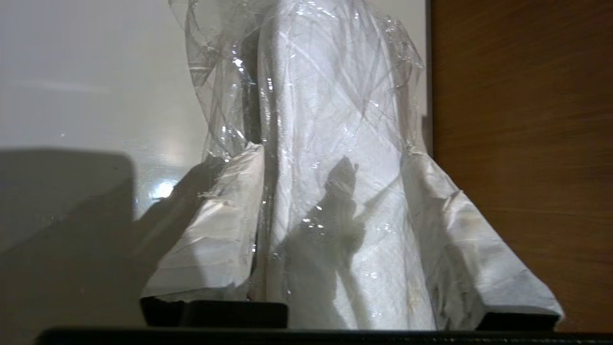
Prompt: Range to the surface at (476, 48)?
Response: 0.260 metres

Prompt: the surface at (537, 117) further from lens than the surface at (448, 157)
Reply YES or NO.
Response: NO

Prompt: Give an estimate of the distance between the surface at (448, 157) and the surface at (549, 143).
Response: 0.085 metres

